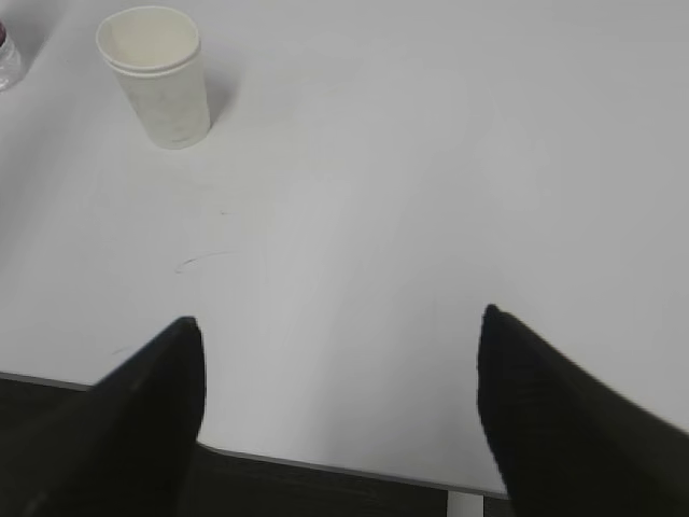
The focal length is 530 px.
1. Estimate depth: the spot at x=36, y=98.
463mm
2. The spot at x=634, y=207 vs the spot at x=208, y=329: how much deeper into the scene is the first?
59mm
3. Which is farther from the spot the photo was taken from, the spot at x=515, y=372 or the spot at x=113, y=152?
the spot at x=113, y=152
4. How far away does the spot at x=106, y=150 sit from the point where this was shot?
433mm
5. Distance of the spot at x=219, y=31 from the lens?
517mm
